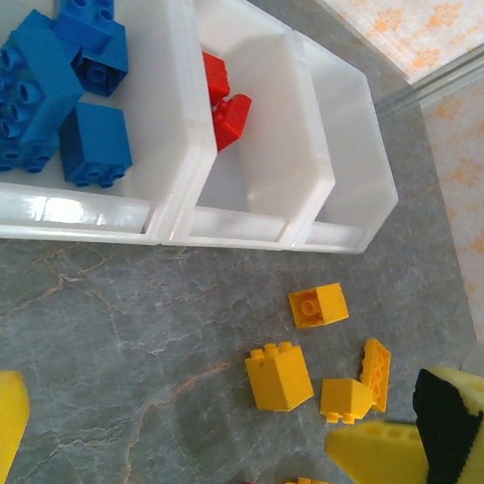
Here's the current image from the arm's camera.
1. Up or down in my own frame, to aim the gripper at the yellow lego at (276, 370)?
down
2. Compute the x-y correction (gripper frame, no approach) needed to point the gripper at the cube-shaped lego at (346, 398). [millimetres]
right by 109 millimetres and down by 191 millimetres
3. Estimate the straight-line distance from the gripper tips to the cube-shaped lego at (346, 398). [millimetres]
about 280 millimetres
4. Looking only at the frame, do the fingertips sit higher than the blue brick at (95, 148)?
no
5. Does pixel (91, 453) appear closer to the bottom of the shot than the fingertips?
yes
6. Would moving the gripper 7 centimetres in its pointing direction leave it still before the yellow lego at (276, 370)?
yes
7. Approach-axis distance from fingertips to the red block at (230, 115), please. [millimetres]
about 263 millimetres
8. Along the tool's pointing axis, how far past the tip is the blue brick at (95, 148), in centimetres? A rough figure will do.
about 16 centimetres
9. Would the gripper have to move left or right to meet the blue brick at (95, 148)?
left
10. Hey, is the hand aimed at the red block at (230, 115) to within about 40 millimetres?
yes
